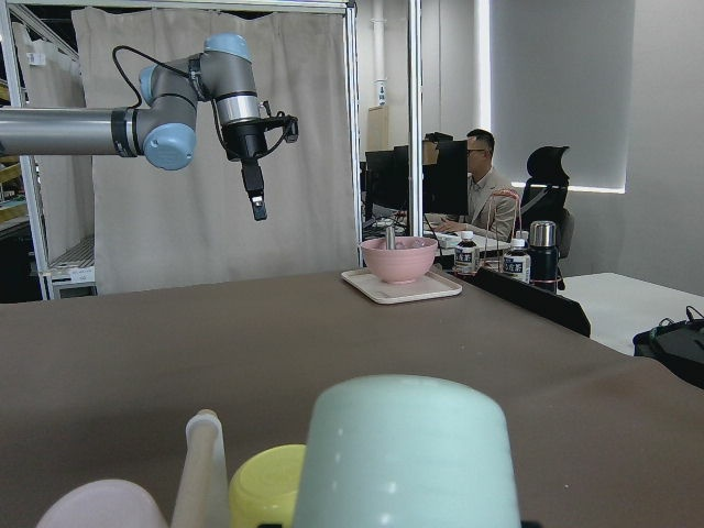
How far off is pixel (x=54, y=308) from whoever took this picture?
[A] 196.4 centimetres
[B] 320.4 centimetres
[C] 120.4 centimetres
C
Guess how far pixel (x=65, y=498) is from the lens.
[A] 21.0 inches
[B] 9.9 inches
B
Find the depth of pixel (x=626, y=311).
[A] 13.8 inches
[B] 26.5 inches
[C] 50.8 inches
C
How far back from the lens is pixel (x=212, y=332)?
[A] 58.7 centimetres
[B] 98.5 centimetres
B
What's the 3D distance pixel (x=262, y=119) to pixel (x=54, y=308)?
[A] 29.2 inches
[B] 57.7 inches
A
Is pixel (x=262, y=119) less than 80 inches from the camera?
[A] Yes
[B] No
A
